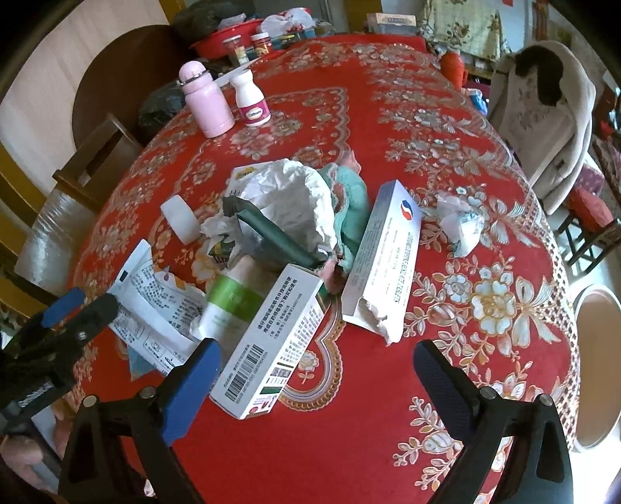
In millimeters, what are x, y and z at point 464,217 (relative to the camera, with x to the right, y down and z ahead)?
(123, -47, 161)

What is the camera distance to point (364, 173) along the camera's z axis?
0.823 feet

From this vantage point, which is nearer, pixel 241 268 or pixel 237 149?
pixel 241 268

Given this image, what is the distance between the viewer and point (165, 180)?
0.346m

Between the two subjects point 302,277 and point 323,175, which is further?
point 323,175

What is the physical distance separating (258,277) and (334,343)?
0.076 meters

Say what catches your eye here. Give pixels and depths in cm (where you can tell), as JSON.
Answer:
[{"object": "green-banded bottle", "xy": [229, 302], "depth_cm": 16.3}, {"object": "red basin", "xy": [225, 35]}, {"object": "round stool", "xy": [598, 356]}, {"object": "crumpled wrapper", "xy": [461, 225], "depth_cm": 15.5}, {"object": "white barcode box", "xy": [271, 344], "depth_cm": 13.5}, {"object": "long white box", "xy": [384, 259], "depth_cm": 16.0}]

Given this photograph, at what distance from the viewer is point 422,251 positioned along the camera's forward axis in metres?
0.196

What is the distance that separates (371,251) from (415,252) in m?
0.048

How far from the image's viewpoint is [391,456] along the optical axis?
0.426ft

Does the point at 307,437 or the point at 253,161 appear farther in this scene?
the point at 253,161

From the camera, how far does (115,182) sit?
65.1cm

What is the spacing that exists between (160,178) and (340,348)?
1.396ft

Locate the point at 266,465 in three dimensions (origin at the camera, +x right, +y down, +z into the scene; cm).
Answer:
(-3.6, 14.9, 14.1)

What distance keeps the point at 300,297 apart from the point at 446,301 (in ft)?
0.394

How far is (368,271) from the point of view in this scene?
0.154m

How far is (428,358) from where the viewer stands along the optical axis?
9.2cm

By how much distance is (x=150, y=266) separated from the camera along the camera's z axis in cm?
17.1
